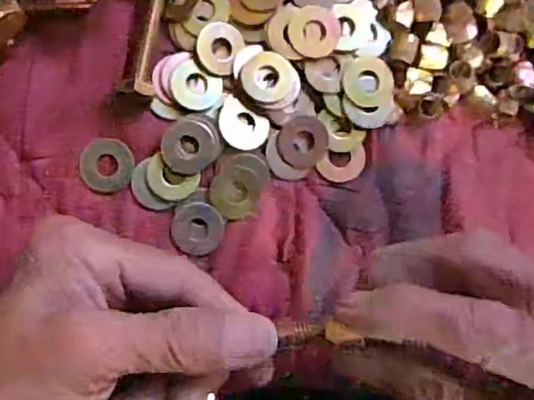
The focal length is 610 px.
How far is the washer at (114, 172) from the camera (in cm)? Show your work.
Endpoints: (79, 165), (135, 165)
Actual size ≈ 2.6 cm
Size in the image = 135 - 79 = 56 px
Depth = focal length · actual size / size in the image = 610 · 2.6 / 56 = 28.3 cm
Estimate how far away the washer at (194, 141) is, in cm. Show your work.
Endpoints: (159, 145), (222, 145)
Actual size ≈ 2.9 cm
Size in the image = 222 - 159 = 63 px
Depth = focal length · actual size / size in the image = 610 · 2.9 / 63 = 28.1 cm
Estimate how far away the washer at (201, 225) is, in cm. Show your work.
Endpoints: (198, 200), (198, 257)
Actual size ≈ 2.7 cm
Size in the image = 257 - 200 = 57 px
Depth = focal length · actual size / size in the image = 610 · 2.7 / 57 = 28.9 cm
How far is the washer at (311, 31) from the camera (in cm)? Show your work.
Endpoints: (287, 31), (341, 31)
Actual size ≈ 2.5 cm
Size in the image = 341 - 287 = 54 px
Depth = focal length · actual size / size in the image = 610 · 2.5 / 54 = 28.2 cm
